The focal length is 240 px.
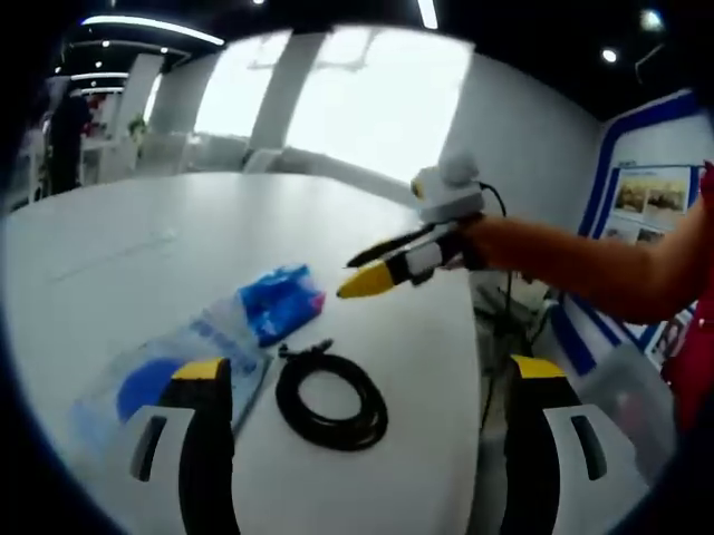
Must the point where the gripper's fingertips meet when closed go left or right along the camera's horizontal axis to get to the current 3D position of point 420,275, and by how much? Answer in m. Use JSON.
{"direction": "right", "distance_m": 0.052}

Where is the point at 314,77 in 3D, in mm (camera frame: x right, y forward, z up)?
(-629, 2142, 2192)

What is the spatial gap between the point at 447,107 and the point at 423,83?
373 mm

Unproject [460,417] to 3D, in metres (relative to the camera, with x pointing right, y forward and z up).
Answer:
(0.109, 0.217, -0.182)

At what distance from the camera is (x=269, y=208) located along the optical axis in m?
0.67

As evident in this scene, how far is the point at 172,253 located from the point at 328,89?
2.69 m

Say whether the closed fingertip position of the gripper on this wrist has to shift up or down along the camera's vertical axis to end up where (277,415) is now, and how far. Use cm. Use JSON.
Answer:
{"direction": "down", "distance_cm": 8.6}

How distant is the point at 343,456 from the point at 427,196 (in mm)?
266

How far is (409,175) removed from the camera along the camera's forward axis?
2.18 m

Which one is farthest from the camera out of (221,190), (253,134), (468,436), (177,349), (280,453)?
(253,134)

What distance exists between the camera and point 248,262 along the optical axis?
1.226ft

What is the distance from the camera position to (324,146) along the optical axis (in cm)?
237.6

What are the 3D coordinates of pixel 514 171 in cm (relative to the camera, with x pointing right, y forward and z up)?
(141.1, 182.2, 86.3)

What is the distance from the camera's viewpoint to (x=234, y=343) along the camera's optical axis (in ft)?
0.64

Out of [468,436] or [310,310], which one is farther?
[310,310]

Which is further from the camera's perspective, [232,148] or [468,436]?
[232,148]

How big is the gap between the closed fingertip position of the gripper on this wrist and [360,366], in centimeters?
15.2

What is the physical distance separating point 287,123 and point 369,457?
3.06 metres

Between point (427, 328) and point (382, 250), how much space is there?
17.2 centimetres

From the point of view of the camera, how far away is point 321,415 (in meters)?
0.18

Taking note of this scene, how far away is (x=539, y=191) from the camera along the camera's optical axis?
70.42 inches

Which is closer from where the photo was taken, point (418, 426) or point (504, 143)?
point (418, 426)

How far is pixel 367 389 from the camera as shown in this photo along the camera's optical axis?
221 millimetres

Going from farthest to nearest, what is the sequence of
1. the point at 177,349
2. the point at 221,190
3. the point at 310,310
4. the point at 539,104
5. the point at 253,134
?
the point at 253,134 > the point at 539,104 > the point at 221,190 > the point at 310,310 > the point at 177,349

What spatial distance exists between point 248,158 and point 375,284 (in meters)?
2.63

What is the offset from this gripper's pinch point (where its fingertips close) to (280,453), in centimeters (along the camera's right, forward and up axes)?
(-6.7, 1.0, -10.3)

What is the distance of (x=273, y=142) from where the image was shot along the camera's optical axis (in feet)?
8.24
